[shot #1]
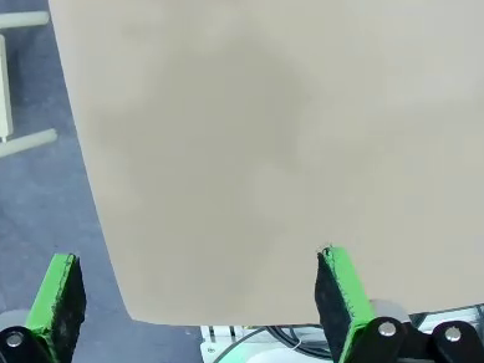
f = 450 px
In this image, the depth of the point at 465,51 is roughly 29.7 cm.
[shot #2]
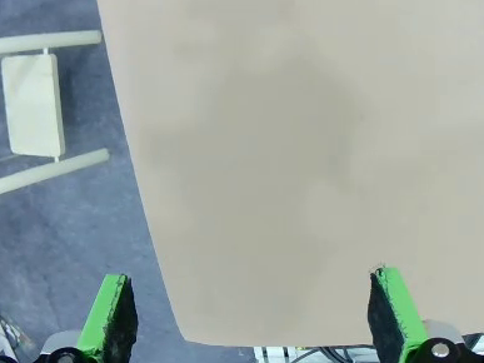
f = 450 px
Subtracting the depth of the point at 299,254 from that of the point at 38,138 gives 82.6 cm.
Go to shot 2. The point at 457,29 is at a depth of 28.3 cm.
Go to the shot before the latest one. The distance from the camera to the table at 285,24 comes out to 31.0 cm.
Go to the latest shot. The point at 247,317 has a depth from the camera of 41.1 cm.
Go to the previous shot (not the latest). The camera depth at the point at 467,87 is 30.7 cm.
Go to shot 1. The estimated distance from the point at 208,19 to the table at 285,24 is 5.7 cm.
